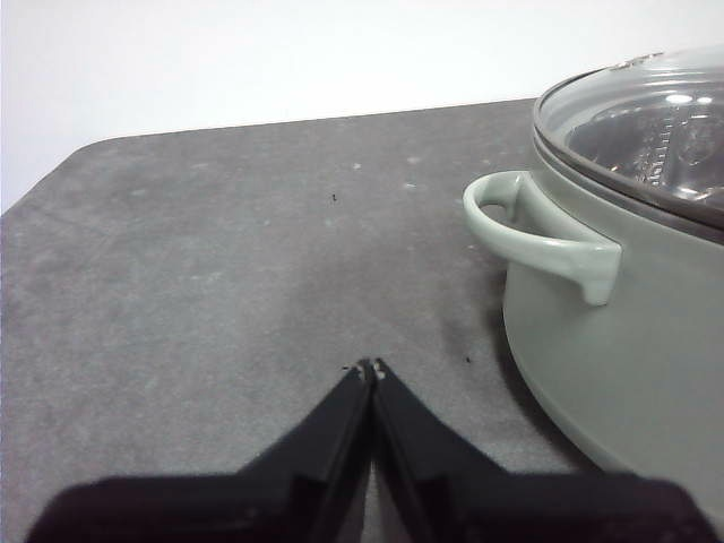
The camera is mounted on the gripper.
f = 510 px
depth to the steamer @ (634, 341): 179 millimetres
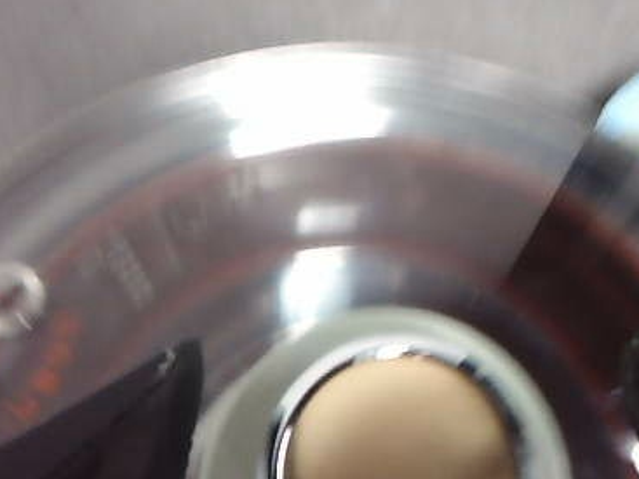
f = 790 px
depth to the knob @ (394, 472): 132 millimetres
